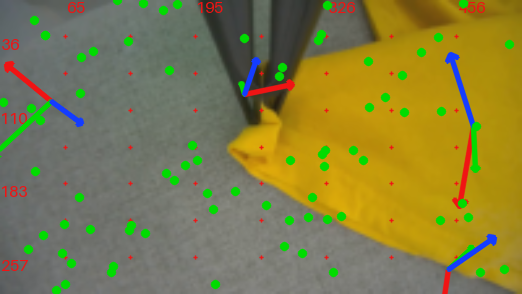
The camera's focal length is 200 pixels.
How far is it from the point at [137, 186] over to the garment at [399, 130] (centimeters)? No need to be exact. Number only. 14
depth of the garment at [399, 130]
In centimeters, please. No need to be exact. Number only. 11
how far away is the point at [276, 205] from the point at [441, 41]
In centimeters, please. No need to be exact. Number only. 13
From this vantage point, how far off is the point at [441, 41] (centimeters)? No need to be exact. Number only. 11
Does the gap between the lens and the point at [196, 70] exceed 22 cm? No
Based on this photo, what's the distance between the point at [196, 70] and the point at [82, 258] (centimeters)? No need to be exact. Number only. 11
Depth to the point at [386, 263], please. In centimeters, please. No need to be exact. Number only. 10
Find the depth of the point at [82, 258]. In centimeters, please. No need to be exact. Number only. 10
